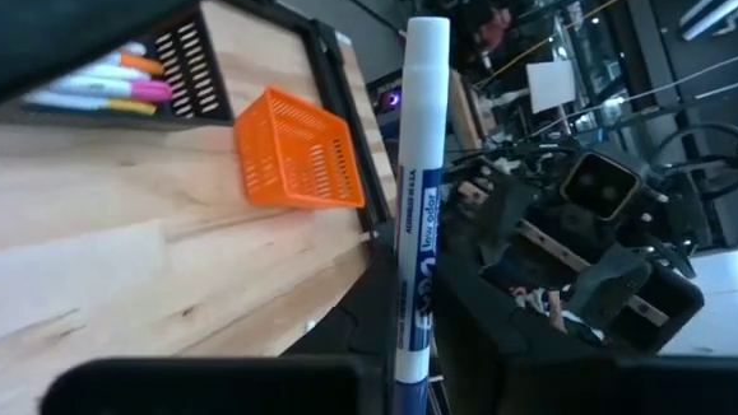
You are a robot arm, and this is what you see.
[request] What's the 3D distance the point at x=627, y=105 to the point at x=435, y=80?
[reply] 166.0 inches
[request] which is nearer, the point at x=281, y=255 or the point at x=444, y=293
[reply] The point at x=444, y=293
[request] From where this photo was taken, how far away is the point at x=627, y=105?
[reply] 139.3 inches
